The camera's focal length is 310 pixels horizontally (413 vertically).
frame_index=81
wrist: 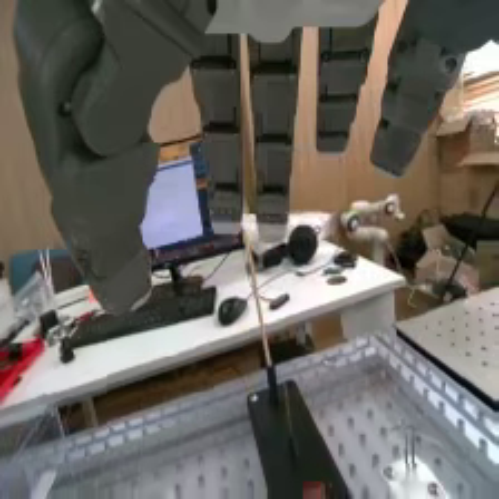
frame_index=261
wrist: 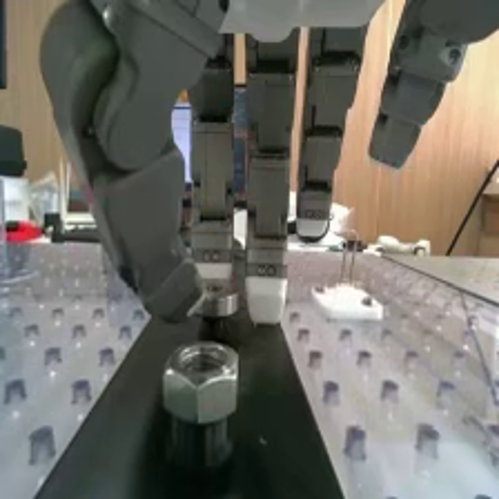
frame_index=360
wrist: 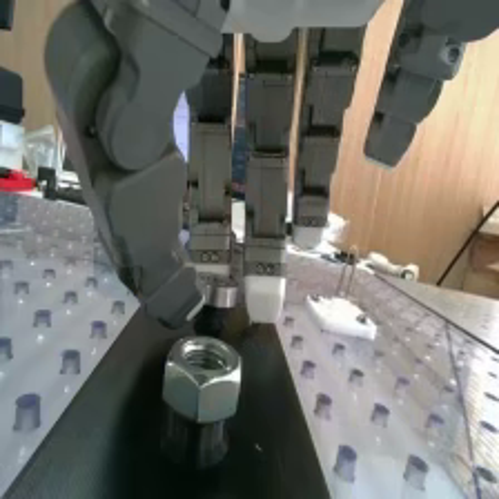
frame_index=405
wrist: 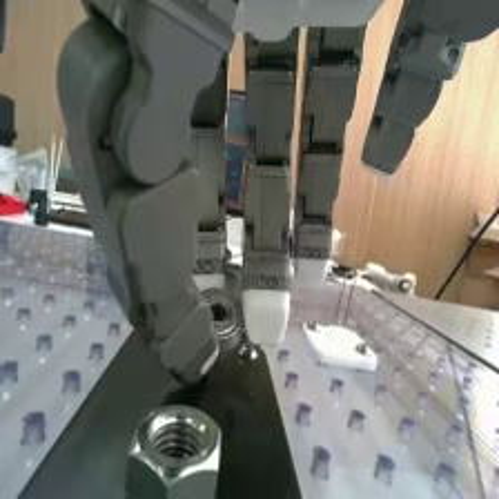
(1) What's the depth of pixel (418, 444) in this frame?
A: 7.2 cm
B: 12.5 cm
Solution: B: 12.5 cm
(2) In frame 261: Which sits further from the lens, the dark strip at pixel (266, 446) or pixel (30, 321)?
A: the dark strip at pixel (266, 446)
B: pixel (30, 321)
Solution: B: pixel (30, 321)
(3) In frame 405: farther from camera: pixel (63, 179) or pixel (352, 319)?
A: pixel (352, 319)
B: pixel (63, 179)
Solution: B: pixel (63, 179)
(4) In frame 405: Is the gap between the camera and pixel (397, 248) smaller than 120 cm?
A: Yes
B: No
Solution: B: No
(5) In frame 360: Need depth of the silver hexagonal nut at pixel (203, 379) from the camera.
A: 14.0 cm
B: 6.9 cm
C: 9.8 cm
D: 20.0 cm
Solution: B: 6.9 cm
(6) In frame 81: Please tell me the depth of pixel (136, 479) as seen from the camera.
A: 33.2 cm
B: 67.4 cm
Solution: A: 33.2 cm
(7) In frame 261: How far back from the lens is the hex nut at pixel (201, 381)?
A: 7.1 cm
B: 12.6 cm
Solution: A: 7.1 cm
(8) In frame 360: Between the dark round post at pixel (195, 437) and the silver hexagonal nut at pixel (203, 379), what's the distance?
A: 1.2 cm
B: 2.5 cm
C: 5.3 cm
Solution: A: 1.2 cm
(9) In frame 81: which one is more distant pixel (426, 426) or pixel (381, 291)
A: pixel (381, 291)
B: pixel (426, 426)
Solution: A: pixel (381, 291)
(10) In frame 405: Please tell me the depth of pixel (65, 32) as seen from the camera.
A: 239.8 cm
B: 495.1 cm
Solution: A: 239.8 cm
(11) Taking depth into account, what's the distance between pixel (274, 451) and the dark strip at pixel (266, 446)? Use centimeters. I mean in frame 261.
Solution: 0.3 cm
